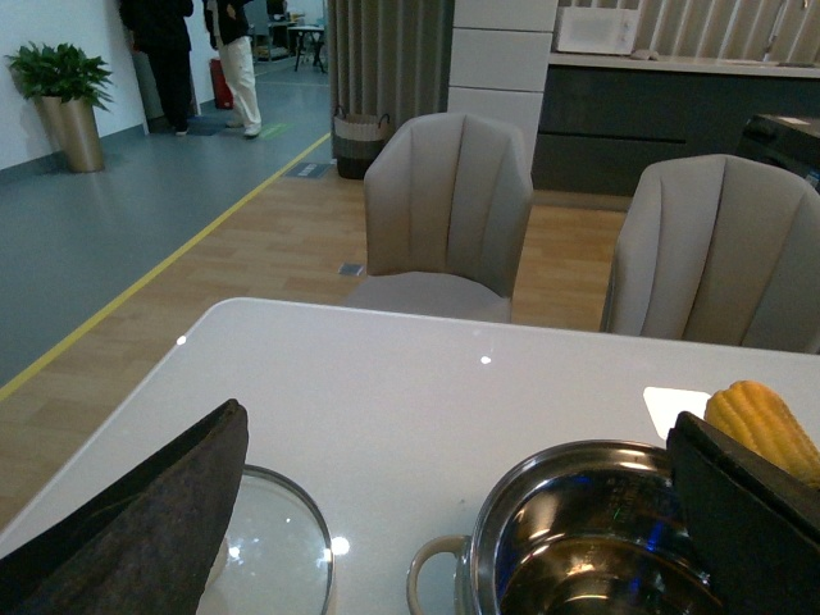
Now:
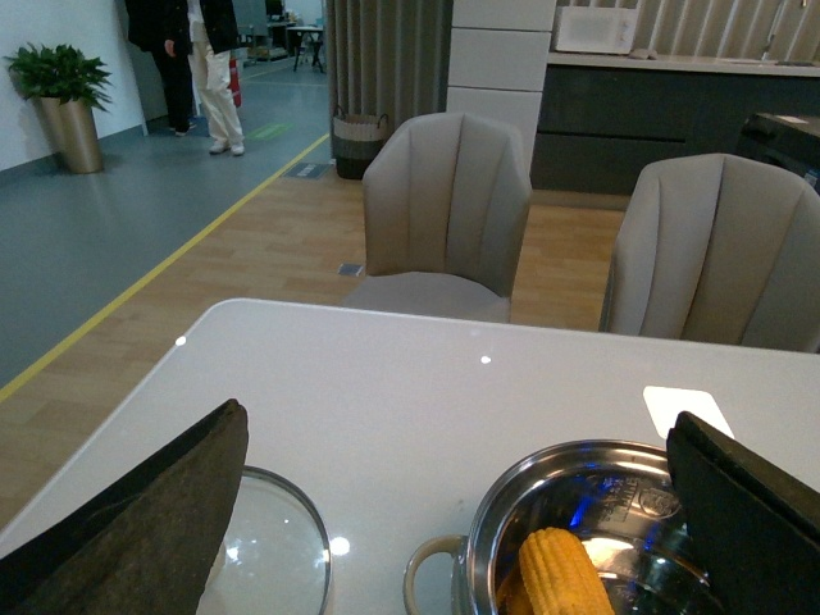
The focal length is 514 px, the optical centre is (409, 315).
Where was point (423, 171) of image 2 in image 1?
[424, 171]
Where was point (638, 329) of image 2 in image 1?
[639, 330]
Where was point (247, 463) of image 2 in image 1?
[248, 462]
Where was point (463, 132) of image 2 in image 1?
[464, 132]
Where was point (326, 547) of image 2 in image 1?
[327, 546]
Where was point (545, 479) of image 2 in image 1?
[548, 479]
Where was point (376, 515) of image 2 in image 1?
[377, 515]
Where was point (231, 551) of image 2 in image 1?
[233, 550]
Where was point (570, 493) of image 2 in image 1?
[573, 494]
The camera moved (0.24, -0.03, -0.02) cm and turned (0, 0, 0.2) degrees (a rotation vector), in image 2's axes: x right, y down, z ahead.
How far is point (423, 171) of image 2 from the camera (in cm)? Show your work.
Same point in image 1: (424, 171)
Lens distortion: small
Without the rotation = (424, 171) rotated by (0, 0, -0.2) degrees = (423, 171)
Parallax in x = 423 − 423 = 0 px, too small to triangulate
Depth ≈ 138.9 cm
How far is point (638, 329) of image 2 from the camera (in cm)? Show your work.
Same point in image 1: (639, 330)
Lens distortion: small
Without the rotation = (639, 330) rotated by (0, 0, -0.2) degrees = (639, 329)
Parallax in x = 639 − 638 = 1 px, too small to triangulate
Depth ≈ 115.0 cm
